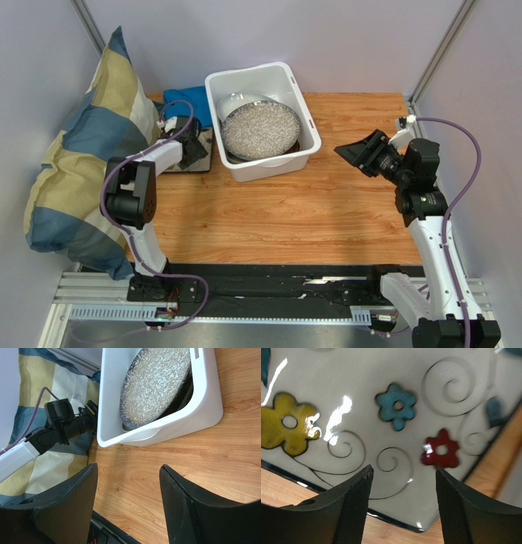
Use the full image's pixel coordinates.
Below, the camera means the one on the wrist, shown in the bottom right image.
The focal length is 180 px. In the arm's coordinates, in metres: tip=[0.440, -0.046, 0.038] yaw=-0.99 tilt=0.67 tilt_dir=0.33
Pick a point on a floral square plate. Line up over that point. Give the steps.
Floral square plate: at (350, 388)
Where the gripper would land: (401, 465)
Gap right in the image ~ -0.040 m
Gap up in the image ~ 0.066 m
Image right, in the arm's axes = (cos(yaw), sin(yaw)) = (cos(-0.99), sin(-0.99)) = (0.549, -0.836)
Image up, in the arm's axes = (-sin(yaw), cos(yaw)) = (0.836, 0.549)
Move = gap right * image right + gap up * image up = -0.040 * (0.549, -0.836) + 0.066 * (0.836, 0.549) = (0.033, 0.070) m
Goal = tip + move = (0.440, -0.046) + (0.033, 0.070) = (0.473, 0.024) m
Distance to move = sqrt(0.033**2 + 0.070**2) = 0.077 m
Lined up to begin with (within 0.02 m)? 0.077 >= 0.02, so no
